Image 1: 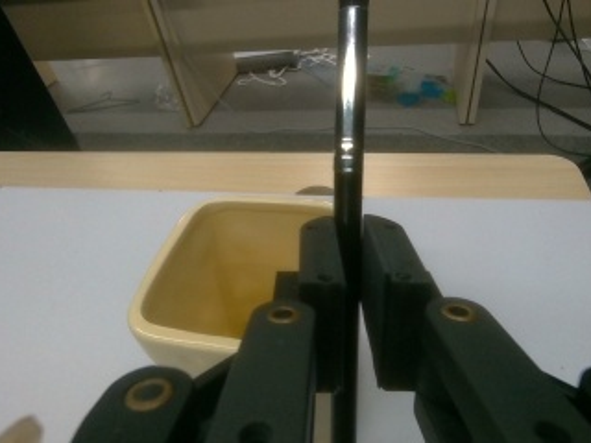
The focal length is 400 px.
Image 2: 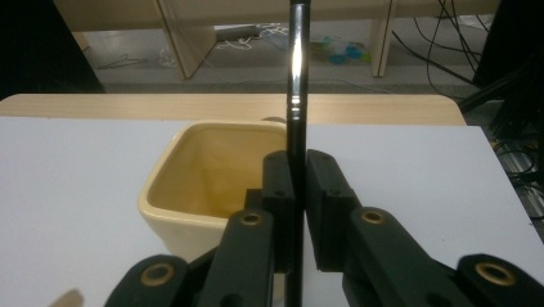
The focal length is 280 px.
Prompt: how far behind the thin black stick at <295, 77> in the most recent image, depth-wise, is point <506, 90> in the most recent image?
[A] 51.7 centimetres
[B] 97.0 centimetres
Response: B

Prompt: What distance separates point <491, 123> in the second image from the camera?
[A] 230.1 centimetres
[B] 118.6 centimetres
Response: B

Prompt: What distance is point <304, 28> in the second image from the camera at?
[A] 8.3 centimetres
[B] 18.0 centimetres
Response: A

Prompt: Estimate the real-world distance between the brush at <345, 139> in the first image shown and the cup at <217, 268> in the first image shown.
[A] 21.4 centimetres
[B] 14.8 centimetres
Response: B

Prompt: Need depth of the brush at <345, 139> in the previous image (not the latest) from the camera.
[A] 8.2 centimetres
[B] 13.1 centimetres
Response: A

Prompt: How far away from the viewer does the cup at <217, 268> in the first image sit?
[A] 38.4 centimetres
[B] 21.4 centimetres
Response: B

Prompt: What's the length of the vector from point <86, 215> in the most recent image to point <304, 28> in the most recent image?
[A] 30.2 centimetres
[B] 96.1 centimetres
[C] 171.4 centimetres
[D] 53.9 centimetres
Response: A

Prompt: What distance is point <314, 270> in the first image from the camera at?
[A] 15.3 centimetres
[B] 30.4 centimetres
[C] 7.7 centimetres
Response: C

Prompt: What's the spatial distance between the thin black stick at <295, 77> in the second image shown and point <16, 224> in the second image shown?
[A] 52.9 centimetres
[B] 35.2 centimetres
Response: B

